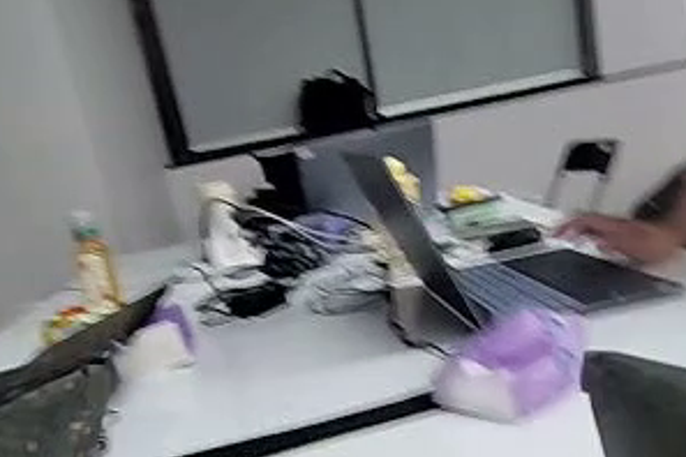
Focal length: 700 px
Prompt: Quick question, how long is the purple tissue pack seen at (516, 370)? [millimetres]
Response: Around 143 millimetres, longest side.

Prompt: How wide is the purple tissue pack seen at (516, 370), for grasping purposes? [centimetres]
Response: It's about 8.5 centimetres across.

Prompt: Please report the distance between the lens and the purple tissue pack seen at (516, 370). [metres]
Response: Around 0.583 metres.

